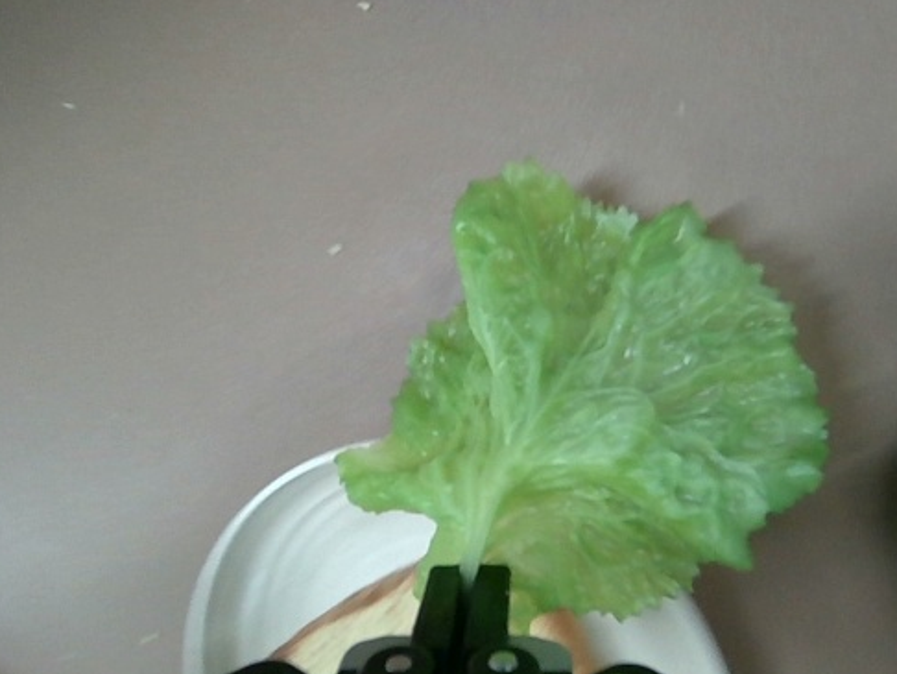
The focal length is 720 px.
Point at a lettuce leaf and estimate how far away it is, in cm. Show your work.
Pixel: (611, 416)
Opposite edges: (428, 332), (792, 504)
Size in pixels = √((792 - 428)² + (504 - 332)²) = 403 px
True size ≈ 10.1 cm
Distance = focal length × true size / size in pixels = 720 × 10.1 / 403 = 18.0 cm
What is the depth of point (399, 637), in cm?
12.7
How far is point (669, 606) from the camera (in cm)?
21.3
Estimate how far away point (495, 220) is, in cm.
18.0
